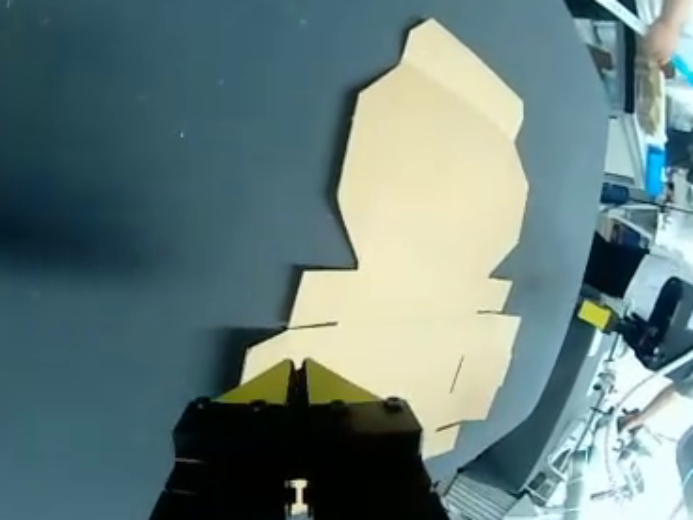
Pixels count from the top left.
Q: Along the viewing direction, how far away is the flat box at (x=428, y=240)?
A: The camera is 304 mm from the flat box at (x=428, y=240).
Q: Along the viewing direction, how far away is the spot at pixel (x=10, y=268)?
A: The camera is 123 mm from the spot at pixel (x=10, y=268).
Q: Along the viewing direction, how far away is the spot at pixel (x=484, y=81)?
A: The camera is 312 mm from the spot at pixel (x=484, y=81).
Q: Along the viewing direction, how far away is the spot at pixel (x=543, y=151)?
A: The camera is 429 mm from the spot at pixel (x=543, y=151).
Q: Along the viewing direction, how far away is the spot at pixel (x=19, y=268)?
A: The camera is 126 mm from the spot at pixel (x=19, y=268).
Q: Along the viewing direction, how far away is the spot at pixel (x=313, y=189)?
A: The camera is 219 mm from the spot at pixel (x=313, y=189).
